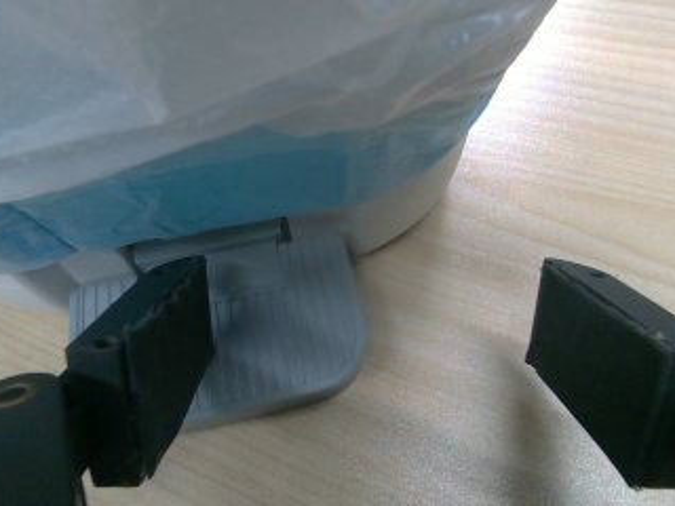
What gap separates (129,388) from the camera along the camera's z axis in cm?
6.1

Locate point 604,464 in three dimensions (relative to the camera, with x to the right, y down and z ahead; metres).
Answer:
(0.058, 0.046, 0.101)

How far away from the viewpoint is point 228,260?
0.11 meters

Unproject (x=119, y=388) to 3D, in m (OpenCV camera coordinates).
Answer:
(-0.029, 0.018, 0.060)

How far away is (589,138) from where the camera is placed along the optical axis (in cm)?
15.5

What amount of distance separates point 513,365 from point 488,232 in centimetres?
4.0

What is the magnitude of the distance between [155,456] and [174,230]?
38 mm

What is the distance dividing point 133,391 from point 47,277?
4.9 centimetres

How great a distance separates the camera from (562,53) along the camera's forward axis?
182 mm

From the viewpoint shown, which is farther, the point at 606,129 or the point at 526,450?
the point at 606,129

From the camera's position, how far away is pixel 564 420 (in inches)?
4.17

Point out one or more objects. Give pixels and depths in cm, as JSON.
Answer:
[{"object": "grey ribbed pedal", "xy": [279, 317], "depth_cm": 9.8}]

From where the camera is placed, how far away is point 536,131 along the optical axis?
15.8 centimetres

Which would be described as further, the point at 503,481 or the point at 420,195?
the point at 420,195

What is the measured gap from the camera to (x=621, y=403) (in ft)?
0.23

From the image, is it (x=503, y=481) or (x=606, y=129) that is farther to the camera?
(x=606, y=129)

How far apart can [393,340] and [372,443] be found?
0.03m

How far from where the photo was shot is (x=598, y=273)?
0.276ft
